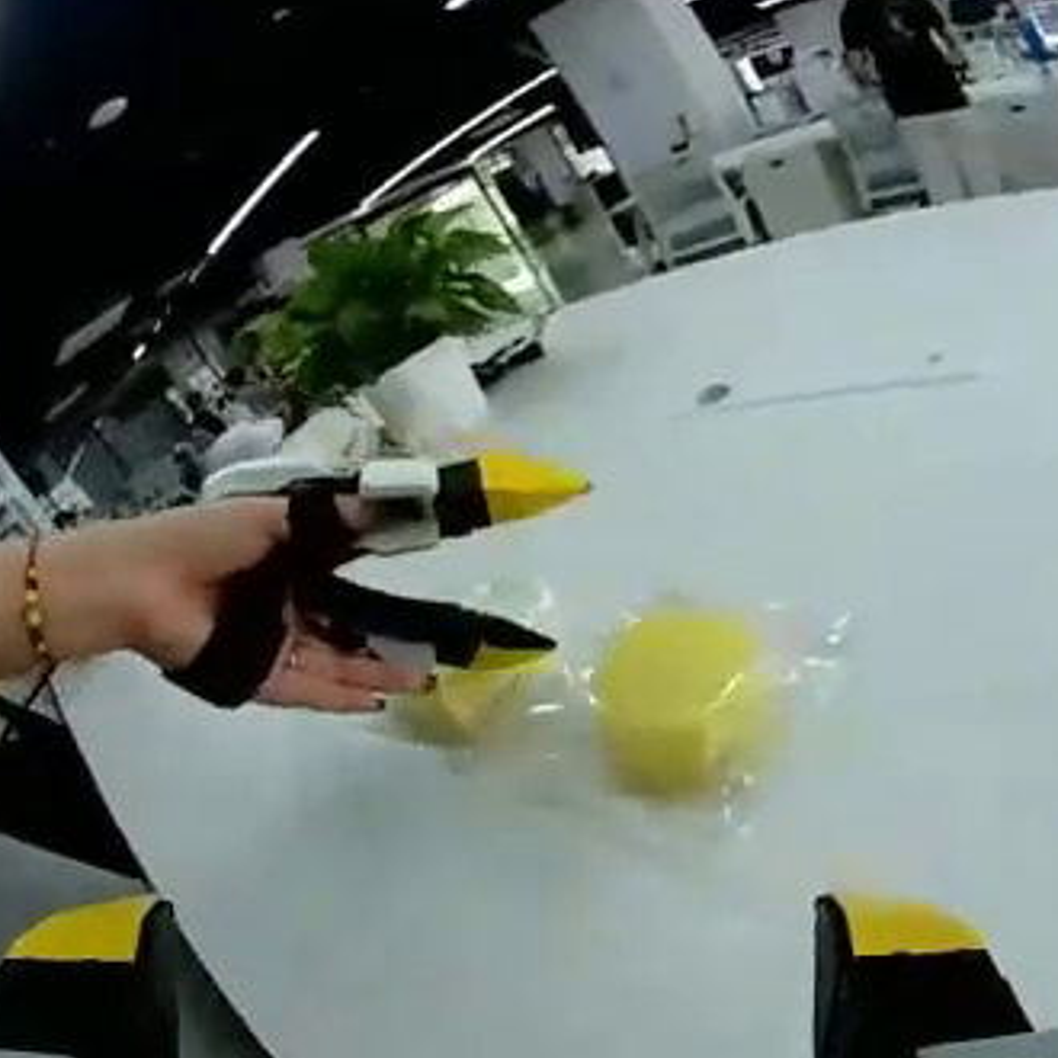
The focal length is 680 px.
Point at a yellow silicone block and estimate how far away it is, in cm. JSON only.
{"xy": [684, 684], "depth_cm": 27.3}
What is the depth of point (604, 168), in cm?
465.8
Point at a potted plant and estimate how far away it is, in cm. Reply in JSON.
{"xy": [383, 315], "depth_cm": 78.9}
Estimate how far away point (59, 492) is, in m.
4.957
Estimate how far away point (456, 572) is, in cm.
57.5
